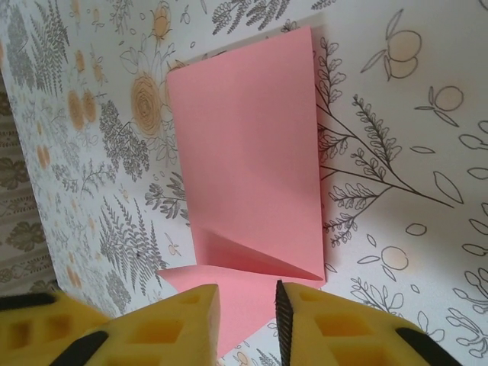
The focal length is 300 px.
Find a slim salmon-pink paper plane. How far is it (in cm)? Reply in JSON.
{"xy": [242, 103], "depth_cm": 13.7}
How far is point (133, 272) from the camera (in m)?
0.289
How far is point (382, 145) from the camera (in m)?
0.099
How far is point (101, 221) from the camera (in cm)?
32.2
